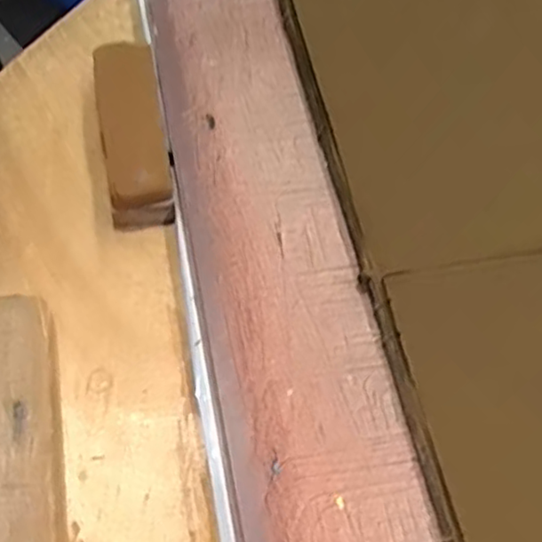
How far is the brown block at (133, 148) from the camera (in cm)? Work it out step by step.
Edges: (119, 43), (146, 228)
True size ≈ 13.2 cm
Size in the image = √((146 - 119)² + (228 - 43)²) = 187 px
Focal length ≈ 680 px
Depth = focal length × true size / size in the image = 680 × 13.2 / 187 = 48.0 cm
